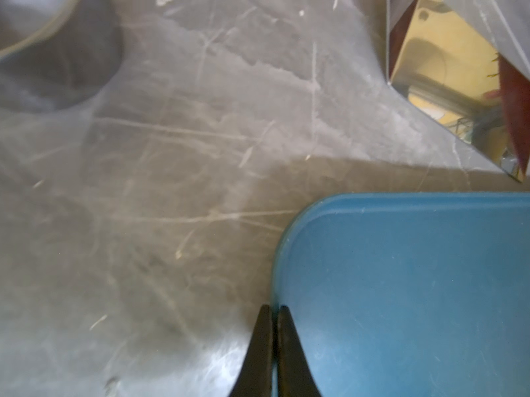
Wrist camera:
Input: distance gripper fingertips→the blue tray at pixel (x=431, y=290)?
a. 3.0 inches b. 6.7 inches c. 4.5 inches d. 2.0 inches
Output: c. 4.5 inches
